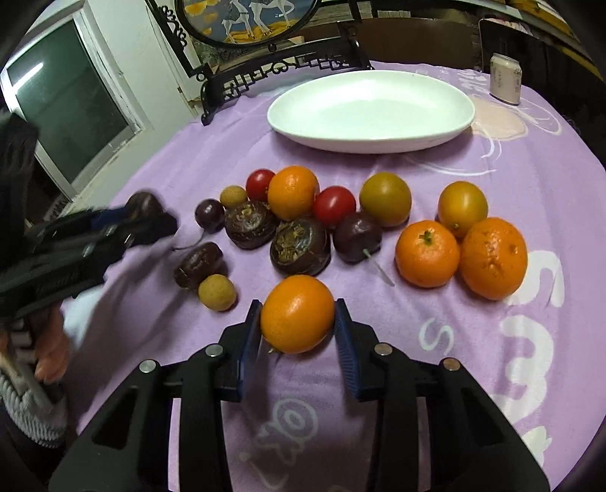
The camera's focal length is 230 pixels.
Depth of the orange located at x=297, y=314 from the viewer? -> In this image, the depth of the orange located at x=297, y=314 is roughly 10.4 cm.
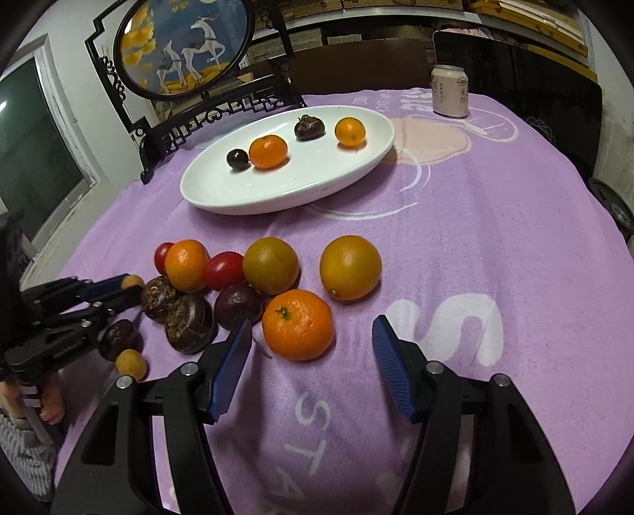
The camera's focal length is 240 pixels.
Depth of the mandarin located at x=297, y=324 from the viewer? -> In this image, the depth of the mandarin located at x=297, y=324 is roughly 11.4 cm.
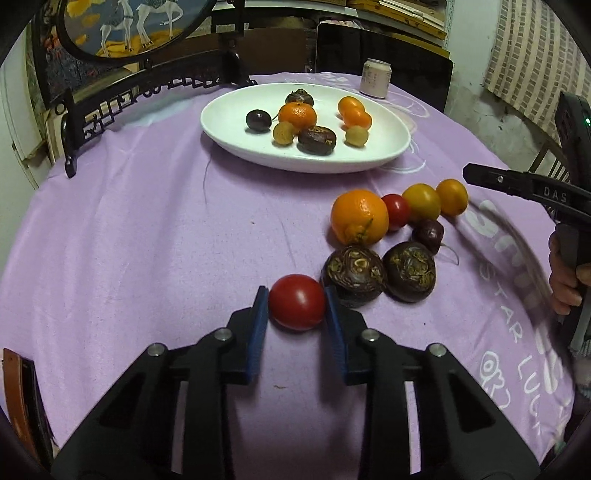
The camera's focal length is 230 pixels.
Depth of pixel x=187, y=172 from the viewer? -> In this image, the depth of pixel x=187, y=172 is roughly 20.1 cm.
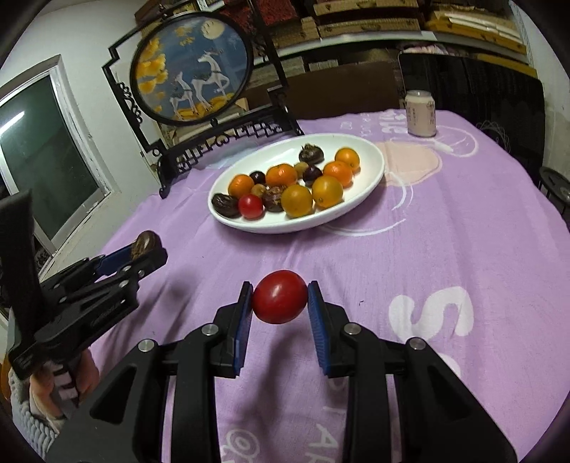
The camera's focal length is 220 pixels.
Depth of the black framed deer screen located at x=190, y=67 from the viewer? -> In this image, the depth of the black framed deer screen located at x=190, y=67 is roughly 37.1 cm.
